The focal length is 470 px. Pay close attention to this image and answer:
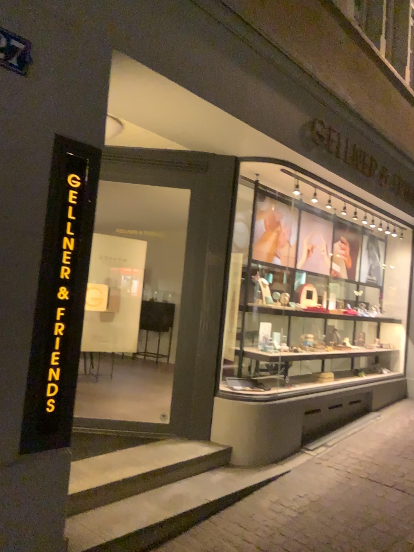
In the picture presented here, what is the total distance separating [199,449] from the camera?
3.50 meters

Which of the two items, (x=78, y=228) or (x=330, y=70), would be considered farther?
(x=330, y=70)

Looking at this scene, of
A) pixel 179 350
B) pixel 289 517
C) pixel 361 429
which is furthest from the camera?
pixel 361 429

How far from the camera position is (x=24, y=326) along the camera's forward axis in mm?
2033

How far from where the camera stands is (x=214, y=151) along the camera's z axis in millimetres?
3769

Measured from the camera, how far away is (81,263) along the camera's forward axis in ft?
7.32

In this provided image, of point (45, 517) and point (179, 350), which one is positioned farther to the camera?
point (179, 350)

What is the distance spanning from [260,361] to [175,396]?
100cm

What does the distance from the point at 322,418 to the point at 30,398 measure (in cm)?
326

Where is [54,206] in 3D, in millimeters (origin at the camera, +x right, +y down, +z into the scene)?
(-688, -315, 2117)

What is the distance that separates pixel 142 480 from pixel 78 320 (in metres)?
1.39

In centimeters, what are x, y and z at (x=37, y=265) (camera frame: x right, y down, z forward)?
(-75, -5, 206)

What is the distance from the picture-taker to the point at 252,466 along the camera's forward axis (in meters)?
3.65

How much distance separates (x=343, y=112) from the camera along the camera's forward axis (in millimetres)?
4245

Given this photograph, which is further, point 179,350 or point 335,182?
point 335,182

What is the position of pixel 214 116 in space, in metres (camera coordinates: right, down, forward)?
(0.05, -1.04, 3.05)

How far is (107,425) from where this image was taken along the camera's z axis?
3.86 meters

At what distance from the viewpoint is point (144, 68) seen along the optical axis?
253cm

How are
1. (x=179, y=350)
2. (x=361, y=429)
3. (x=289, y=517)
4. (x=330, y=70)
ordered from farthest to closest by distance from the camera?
1. (x=361, y=429)
2. (x=330, y=70)
3. (x=179, y=350)
4. (x=289, y=517)

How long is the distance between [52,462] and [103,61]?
1.91m

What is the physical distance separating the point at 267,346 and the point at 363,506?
157cm

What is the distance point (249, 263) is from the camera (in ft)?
13.9

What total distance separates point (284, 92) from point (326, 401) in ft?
9.45
